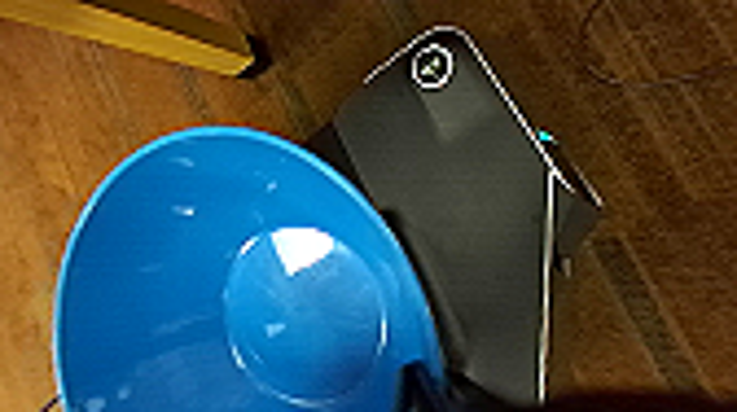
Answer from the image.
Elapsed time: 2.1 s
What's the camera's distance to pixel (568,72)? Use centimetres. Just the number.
69.7

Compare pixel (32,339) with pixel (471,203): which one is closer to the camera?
pixel (471,203)

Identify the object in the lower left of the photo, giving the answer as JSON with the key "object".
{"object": "blue bowl"}

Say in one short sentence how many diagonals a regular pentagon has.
A regular pentagon has five diagonals.

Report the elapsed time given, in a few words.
2.1 seconds

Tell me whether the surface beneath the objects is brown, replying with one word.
Yes

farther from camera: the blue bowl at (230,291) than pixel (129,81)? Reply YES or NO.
NO

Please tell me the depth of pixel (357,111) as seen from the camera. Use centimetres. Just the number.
58.4

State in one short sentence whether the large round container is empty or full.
The container is empty.

